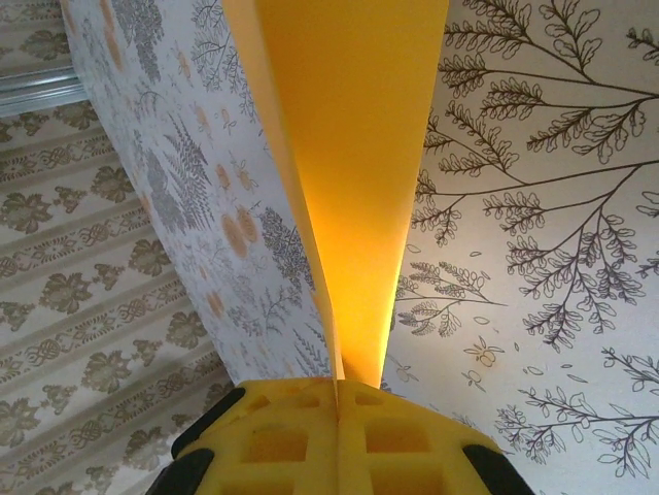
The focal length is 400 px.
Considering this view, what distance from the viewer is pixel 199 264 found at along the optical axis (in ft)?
1.604

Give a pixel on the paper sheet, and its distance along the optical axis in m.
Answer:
[355,134], 0.101 m

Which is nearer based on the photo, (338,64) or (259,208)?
(338,64)

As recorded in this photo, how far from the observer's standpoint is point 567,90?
0.093 m

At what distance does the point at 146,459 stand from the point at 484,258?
2.336 ft

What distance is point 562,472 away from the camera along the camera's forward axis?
145mm

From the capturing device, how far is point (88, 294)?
654mm

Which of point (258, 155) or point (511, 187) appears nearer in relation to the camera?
point (511, 187)

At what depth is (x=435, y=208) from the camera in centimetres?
14.2

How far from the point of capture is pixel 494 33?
0.101m

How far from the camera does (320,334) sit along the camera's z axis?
0.896 ft

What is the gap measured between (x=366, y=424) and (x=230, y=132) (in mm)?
223

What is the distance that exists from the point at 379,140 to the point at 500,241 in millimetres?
54

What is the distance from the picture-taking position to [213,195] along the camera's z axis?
333 mm

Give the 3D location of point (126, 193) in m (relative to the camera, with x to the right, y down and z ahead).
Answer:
(-0.364, -0.095, 0.705)

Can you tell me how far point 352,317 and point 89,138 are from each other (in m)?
0.756

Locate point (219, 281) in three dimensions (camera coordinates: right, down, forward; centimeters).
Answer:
(-12.3, 3.7, 43.8)
